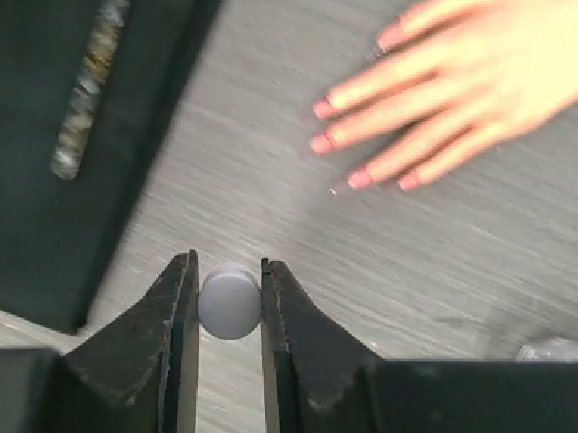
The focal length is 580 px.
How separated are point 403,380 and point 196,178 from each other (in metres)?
0.318

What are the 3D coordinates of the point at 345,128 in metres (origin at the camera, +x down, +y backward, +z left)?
(-0.049, -0.325, -0.031)

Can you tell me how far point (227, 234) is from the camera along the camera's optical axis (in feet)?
1.132

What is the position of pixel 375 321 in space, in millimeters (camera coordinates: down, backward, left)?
(61, -343, -50)

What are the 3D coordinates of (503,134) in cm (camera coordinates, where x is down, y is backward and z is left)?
(-4.4, -31.7, -11.4)

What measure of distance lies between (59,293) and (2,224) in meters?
0.056

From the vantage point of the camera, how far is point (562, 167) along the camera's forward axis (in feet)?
1.109

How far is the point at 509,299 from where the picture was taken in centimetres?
34.1

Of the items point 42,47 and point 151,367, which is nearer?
point 151,367

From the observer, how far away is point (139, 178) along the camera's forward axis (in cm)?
34.0

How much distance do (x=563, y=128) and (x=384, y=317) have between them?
148 millimetres

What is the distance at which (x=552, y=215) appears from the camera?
0.339 metres

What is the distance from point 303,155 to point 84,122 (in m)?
0.131

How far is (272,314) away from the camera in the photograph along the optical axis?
0.108 metres

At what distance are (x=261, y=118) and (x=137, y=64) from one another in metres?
0.080

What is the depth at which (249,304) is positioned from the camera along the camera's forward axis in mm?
134

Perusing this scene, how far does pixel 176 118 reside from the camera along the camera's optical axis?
1.130 ft

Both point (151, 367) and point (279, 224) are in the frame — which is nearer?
point (151, 367)

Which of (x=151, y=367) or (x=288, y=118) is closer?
(x=151, y=367)

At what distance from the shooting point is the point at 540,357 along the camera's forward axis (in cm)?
33.3

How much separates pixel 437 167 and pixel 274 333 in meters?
0.246
